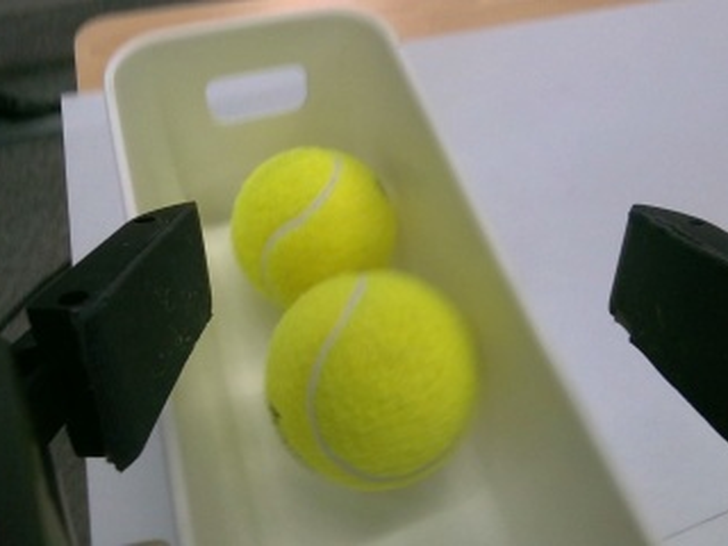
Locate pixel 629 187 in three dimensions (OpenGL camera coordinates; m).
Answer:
(0.148, 0.048, -0.269)

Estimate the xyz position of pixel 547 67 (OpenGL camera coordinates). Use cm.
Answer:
(11.9, 13.4, -31.5)

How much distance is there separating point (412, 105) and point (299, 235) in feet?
0.20

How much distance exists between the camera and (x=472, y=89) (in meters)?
0.30

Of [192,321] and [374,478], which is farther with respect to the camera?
[374,478]

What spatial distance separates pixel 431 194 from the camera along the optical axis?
16.6 cm

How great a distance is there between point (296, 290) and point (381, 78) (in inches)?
3.36

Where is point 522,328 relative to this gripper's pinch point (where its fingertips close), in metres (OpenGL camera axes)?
(0.034, -0.020, -0.024)

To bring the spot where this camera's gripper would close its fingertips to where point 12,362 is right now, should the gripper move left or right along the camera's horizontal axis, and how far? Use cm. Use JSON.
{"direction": "left", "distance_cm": 5.3}

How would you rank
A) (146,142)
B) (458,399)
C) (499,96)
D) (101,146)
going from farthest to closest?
(499,96), (101,146), (146,142), (458,399)

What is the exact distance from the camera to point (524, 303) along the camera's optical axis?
0.421 feet

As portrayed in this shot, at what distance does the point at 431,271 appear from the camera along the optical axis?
180 millimetres

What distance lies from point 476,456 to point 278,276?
3.98 inches

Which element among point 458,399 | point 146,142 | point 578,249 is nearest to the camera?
point 458,399

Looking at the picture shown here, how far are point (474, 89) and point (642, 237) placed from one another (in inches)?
9.56

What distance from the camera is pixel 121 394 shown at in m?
0.07

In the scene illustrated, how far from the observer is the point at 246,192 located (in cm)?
19.1

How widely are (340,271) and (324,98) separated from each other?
79 millimetres

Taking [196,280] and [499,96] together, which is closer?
[196,280]

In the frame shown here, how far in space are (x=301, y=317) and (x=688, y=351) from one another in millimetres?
104

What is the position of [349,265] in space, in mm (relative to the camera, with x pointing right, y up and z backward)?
(-5, 3, -183)

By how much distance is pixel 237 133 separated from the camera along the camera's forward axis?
0.708 ft

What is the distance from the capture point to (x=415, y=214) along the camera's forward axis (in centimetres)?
18.2

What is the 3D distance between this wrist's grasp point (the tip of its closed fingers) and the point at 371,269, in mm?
81

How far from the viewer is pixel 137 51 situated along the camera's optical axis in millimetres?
173

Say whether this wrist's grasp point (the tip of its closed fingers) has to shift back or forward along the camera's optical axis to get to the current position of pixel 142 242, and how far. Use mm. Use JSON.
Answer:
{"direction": "back", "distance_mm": 26}

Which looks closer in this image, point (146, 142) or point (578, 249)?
point (146, 142)
